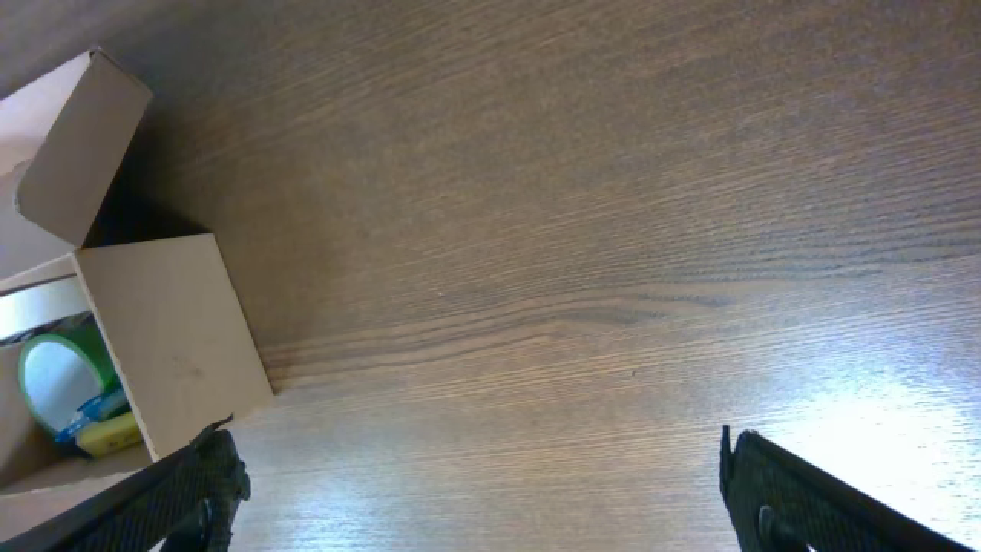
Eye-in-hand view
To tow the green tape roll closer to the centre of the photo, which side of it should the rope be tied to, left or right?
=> right
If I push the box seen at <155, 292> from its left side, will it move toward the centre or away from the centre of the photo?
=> toward the centre
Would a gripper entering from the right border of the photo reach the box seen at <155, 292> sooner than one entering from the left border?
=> no
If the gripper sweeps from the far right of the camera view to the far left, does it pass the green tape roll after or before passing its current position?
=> after
